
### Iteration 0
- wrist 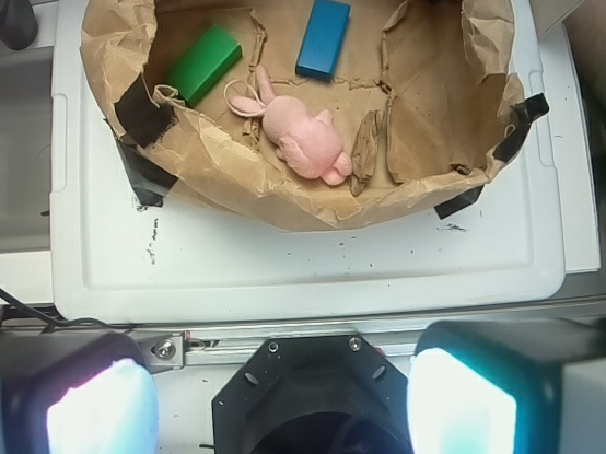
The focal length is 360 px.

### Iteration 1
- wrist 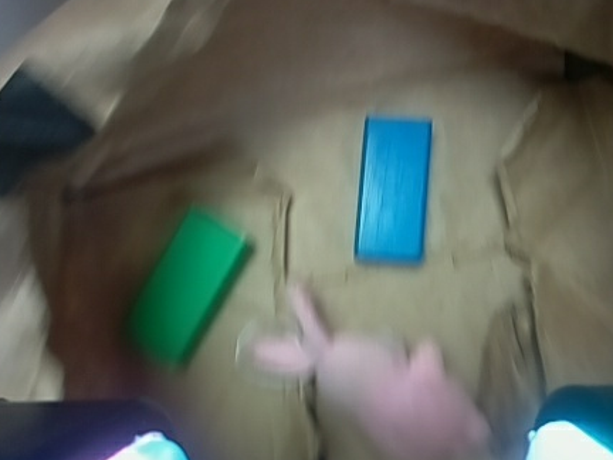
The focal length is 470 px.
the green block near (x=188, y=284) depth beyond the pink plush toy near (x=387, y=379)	0.029 meters.
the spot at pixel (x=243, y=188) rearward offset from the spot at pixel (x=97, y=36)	0.096 meters.
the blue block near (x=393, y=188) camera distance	0.202 meters.
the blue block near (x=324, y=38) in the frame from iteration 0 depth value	0.283 meters.
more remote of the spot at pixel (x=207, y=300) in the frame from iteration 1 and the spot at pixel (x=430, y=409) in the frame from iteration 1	The spot at pixel (x=207, y=300) in the frame from iteration 1.
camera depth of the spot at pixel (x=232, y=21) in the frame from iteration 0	0.289 meters.
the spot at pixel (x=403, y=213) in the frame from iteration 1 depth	0.201 meters.
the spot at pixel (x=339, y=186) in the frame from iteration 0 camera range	0.285 meters.
